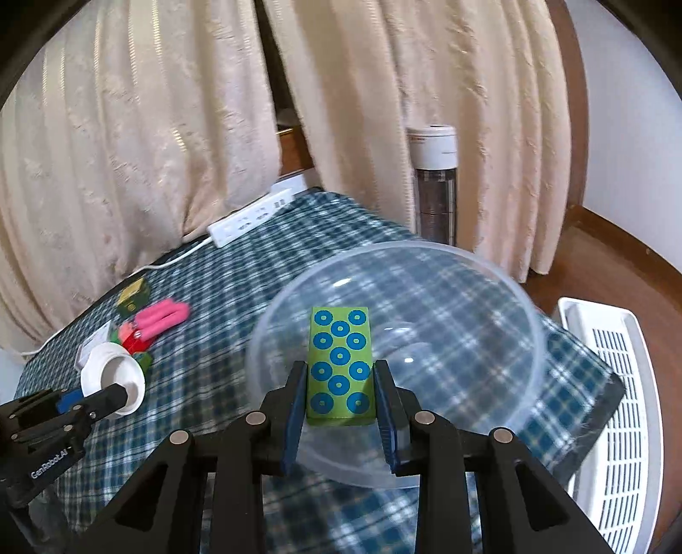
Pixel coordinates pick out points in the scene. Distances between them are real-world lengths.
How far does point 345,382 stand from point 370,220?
1.063ft

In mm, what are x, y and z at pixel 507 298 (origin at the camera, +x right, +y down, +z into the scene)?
(143, -1, 197)

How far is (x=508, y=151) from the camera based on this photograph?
2.282ft

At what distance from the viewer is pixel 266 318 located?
8.79 inches

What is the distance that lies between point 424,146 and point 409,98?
148 millimetres

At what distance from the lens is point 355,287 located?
27.7 centimetres

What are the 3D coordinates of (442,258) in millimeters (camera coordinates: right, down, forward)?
(104, -43, 257)

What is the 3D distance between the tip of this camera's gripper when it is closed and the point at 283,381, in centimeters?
9.4

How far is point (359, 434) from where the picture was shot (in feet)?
0.531

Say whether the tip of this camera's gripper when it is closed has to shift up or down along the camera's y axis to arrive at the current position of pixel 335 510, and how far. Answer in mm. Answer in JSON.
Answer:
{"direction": "down", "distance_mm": 91}

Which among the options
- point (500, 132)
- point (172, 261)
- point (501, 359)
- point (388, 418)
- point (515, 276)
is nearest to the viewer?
point (388, 418)

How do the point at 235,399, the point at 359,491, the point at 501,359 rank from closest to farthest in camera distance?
the point at 359,491
the point at 501,359
the point at 235,399

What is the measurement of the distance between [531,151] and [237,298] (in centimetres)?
111.0

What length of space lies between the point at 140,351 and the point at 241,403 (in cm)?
19.5

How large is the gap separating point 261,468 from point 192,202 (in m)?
0.577

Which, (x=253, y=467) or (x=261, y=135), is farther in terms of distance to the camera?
(x=261, y=135)

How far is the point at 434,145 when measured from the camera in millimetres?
470

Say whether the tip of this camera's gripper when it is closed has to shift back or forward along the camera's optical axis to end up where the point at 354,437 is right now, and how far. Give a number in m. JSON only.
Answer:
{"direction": "forward", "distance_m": 0.031}

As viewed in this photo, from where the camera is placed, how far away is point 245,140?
0.367 metres

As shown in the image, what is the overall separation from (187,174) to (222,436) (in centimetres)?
53.9

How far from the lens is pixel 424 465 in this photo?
6.0cm

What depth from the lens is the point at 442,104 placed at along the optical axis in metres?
0.577

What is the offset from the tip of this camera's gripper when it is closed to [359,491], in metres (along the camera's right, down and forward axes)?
(0.009, 0.080, 0.000)

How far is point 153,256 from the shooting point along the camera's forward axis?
49.5 centimetres

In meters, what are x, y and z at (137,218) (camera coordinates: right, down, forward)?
(-0.411, -0.163, 0.389)

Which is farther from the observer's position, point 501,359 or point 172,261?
point 172,261

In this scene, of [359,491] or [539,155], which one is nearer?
[359,491]
